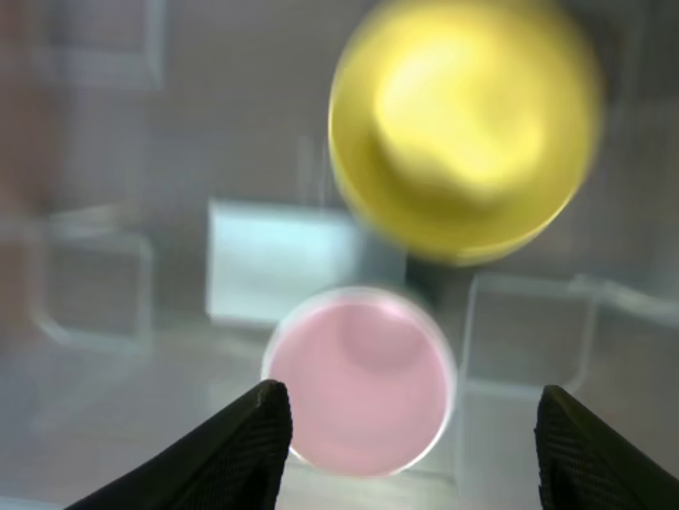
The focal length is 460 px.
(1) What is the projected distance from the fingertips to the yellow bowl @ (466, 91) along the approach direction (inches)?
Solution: 7.2 inches forward.
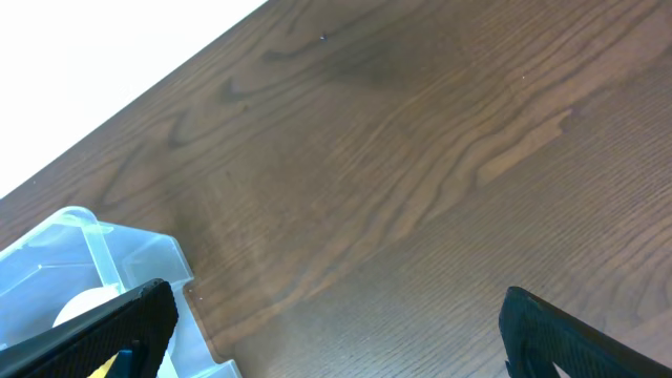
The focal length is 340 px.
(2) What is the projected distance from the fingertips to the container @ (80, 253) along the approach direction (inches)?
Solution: 8.8 inches forward.
